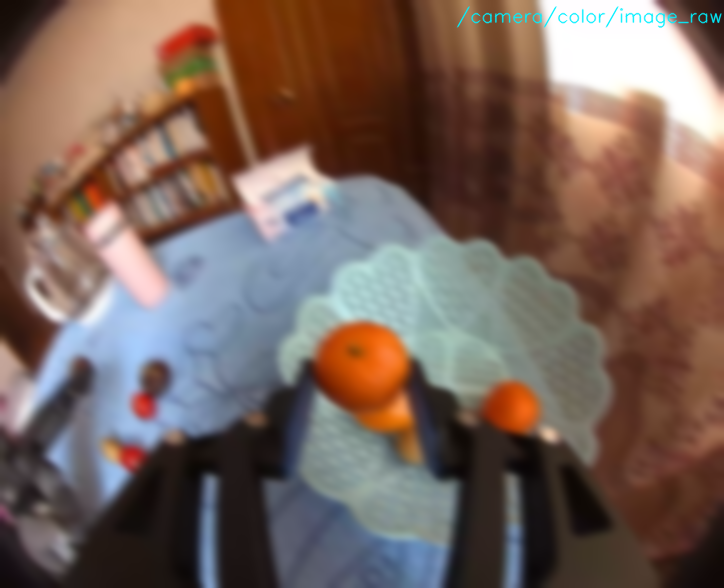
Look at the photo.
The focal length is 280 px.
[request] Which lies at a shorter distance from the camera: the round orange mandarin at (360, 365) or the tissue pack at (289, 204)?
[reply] the round orange mandarin
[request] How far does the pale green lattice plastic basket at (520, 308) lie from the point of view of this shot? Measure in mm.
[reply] 197 millimetres
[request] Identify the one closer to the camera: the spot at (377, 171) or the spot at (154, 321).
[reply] the spot at (154, 321)
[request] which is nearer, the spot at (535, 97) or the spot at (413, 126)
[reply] the spot at (535, 97)
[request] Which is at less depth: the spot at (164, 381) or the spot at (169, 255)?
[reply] the spot at (164, 381)
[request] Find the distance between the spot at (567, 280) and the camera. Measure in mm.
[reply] 491 millimetres
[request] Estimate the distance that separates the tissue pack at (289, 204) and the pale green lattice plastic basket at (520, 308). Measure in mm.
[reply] 304 millimetres
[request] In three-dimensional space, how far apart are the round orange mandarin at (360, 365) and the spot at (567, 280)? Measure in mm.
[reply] 609 millimetres
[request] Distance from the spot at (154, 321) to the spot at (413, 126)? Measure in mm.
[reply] 1152 millimetres
